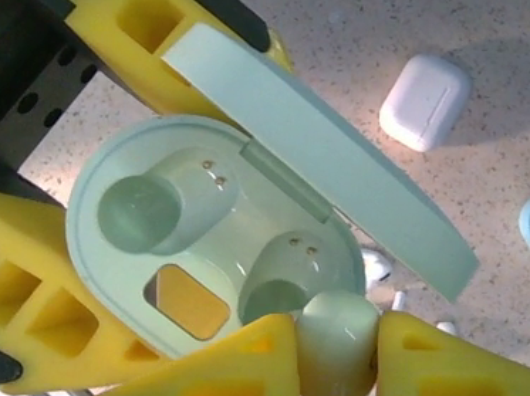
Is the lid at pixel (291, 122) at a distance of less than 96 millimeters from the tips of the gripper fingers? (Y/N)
Y
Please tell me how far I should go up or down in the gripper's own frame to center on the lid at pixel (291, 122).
up 38 millimeters
